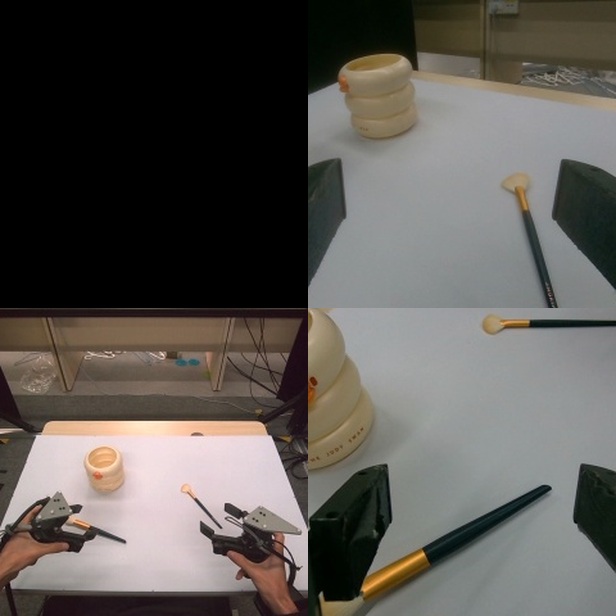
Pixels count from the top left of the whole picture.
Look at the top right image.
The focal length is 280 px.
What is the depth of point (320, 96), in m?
0.58
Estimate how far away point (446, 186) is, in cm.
30.4
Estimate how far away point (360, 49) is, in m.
1.06
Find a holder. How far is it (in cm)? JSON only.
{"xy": [380, 96], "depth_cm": 37.0}
